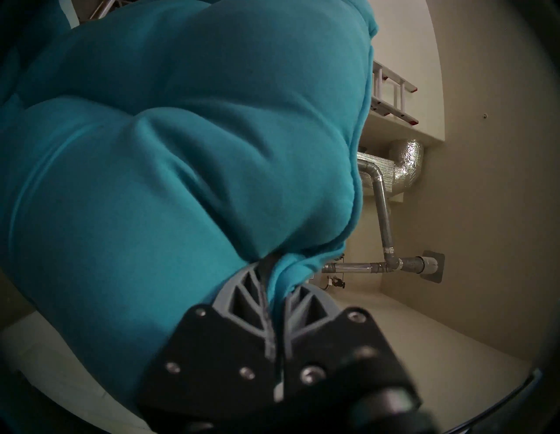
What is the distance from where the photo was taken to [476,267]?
4.900ft

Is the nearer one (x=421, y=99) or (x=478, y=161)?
(x=478, y=161)

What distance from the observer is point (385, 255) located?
1.847 m

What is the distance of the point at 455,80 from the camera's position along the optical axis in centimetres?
180.5

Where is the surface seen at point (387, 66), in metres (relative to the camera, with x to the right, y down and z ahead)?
(1.015, -1.337, 1.739)

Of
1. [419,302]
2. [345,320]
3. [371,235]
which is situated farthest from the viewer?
[371,235]

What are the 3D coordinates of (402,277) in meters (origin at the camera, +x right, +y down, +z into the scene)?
(1.421, 0.746, 2.278)

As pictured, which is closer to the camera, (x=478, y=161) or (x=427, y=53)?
(x=478, y=161)

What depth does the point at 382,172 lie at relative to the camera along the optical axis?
6.538 feet

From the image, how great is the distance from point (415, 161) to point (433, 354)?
179.5cm

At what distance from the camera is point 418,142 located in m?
2.081

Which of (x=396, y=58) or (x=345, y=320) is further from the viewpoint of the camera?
(x=396, y=58)

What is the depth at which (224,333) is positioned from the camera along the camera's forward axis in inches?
2.60

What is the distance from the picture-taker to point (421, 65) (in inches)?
73.61

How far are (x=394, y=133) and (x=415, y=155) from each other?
33.3 centimetres

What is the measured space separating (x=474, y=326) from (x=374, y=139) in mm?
2018

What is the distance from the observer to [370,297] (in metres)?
2.324

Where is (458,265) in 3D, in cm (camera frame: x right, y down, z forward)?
(161.7, 48.0, 165.9)

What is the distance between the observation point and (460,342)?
130.7 centimetres

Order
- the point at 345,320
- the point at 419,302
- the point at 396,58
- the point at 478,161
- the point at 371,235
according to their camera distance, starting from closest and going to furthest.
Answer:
the point at 345,320, the point at 478,161, the point at 396,58, the point at 419,302, the point at 371,235

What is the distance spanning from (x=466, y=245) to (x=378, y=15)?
233.6 cm

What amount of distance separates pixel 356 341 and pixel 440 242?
7.917ft

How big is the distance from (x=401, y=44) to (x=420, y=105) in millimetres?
664
